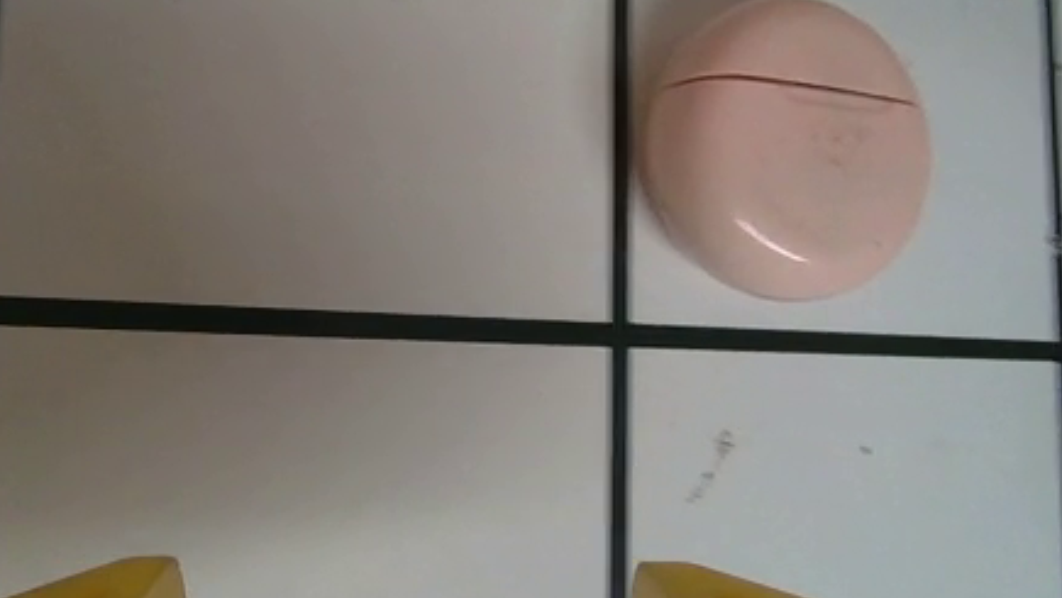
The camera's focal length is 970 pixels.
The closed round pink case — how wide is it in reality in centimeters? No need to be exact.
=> 5
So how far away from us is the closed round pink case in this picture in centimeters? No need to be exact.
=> 15
